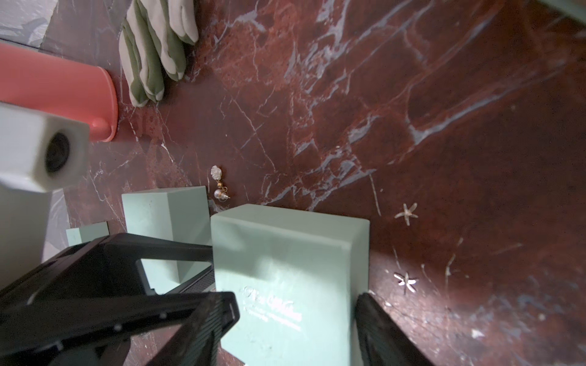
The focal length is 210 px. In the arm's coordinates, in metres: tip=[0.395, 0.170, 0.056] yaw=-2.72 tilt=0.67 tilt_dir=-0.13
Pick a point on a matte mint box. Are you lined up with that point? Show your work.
Matte mint box: at (285, 253)
Spot straight below the gripper: (297, 291)
Gap right in the picture ~ -0.008 m
Gap up in the picture ~ 0.017 m
Picture right, in the arm's axes = (cos(yaw), sin(yaw)) = (cos(-2.72), sin(-2.72)) = (-0.912, -0.409)
Picture up, in the arm's axes = (-sin(yaw), cos(yaw)) = (0.409, -0.912)
Move = gap right * picture right + gap up * picture up = -0.008 * (-0.912, -0.409) + 0.017 * (0.409, -0.912) = (0.014, -0.012) m
Goal = tip + move = (0.395, 0.170) + (0.014, -0.012) = (0.409, 0.158) m
Length of the move = sqrt(0.014**2 + (-0.012)**2) = 0.018 m
Lined up (within 0.02 m)? 0.018 < 0.02, so yes
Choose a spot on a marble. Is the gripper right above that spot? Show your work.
Marble: at (443, 95)
Spot straight below the gripper: (297, 291)
Gap right in the picture ~ 0.052 m
Gap up in the picture ~ 0.087 m
Picture right, in the arm's axes = (cos(yaw), sin(yaw)) = (cos(-2.72), sin(-2.72)) = (-0.912, -0.409)
Picture up, in the arm's axes = (-sin(yaw), cos(yaw)) = (0.409, -0.912)
Move = gap right * picture right + gap up * picture up = 0.052 * (-0.912, -0.409) + 0.087 * (0.409, -0.912) = (-0.012, -0.101) m
Goal = tip + move = (0.395, 0.170) + (-0.012, -0.101) = (0.383, 0.069) m
Length of the move = sqrt((-0.012)**2 + (-0.101)**2) = 0.102 m
Lined up (within 0.02 m)? 0.102 >= 0.02, so no
